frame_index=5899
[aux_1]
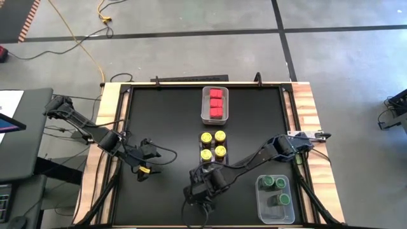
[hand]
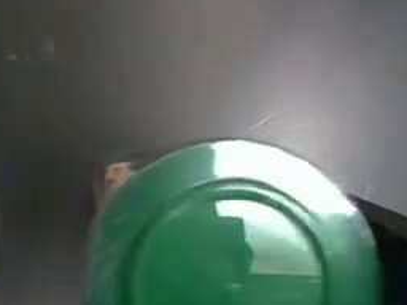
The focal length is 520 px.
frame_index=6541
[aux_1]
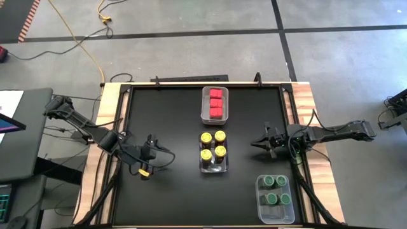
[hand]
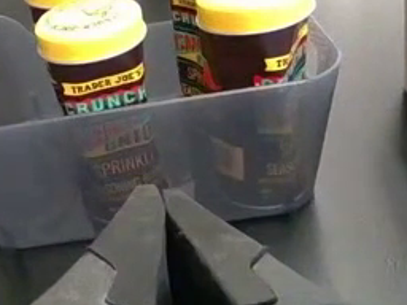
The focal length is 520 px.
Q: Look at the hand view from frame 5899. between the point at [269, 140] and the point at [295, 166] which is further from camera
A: point at [269, 140]
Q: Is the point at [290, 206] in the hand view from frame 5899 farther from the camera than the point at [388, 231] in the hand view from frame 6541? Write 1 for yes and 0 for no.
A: 0
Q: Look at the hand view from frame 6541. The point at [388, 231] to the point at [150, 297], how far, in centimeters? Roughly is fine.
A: 22
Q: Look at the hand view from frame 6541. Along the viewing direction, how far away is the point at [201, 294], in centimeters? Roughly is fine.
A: 8
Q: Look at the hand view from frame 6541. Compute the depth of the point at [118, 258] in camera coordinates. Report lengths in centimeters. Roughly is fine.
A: 7
